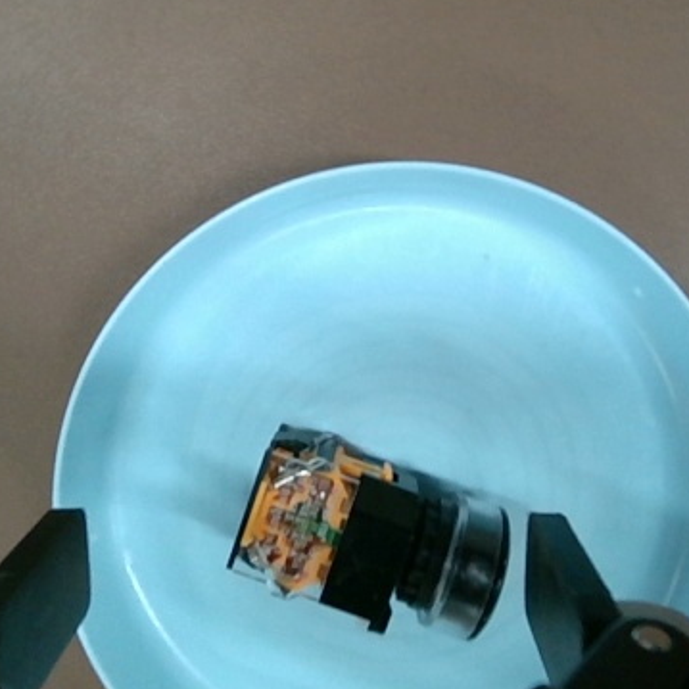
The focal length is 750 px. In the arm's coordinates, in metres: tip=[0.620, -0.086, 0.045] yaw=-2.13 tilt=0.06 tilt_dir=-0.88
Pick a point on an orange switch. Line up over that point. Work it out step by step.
Orange switch: at (367, 538)
Going straight down, the gripper lands at: (310, 517)
Offset right in the image ≈ 0.014 m
Offset up in the image ≈ -0.005 m
Image right, in the arm's axes = (cos(yaw), sin(yaw)) = (cos(-2.13), sin(-2.13)) = (-0.531, -0.848)
Image up, in the arm's axes = (-sin(yaw), cos(yaw)) = (0.848, -0.531)
Move = offset right × image right + offset up × image up = 0.014 × (-0.531, -0.848) + (-0.005) × (0.848, -0.531) = (-0.012, -0.009) m
New position = tip + move = (0.620, -0.086) + (-0.012, -0.009) = (0.608, -0.095) m
Length of the move = √((-0.012)² + (-0.009)²) = 0.015 m
Lined up to begin with (within 0.02 m)? 0.015 < 0.02, so yes
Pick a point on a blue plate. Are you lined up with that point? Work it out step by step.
Blue plate: at (407, 283)
Going straight down, the gripper lands at: (310, 517)
Offset right in the image ≈ 0.027 m
Offset up in the image ≈ 0.057 m
Image right, in the arm's axes = (cos(yaw), sin(yaw)) = (cos(-2.13), sin(-2.13)) = (-0.531, -0.848)
Image up, in the arm's axes = (-sin(yaw), cos(yaw)) = (0.848, -0.531)
Move = offset right × image right + offset up × image up = 0.027 × (-0.531, -0.848) + 0.057 × (0.848, -0.531) = (0.034, -0.053) m
New position = tip + move = (0.620, -0.086) + (0.034, -0.053) = (0.654, -0.139) m
Length of the move = √(0.034² + (-0.053)²) = 0.063 m
Lined up (within 0.02 m)? 0.063 ≥ 0.02, so no
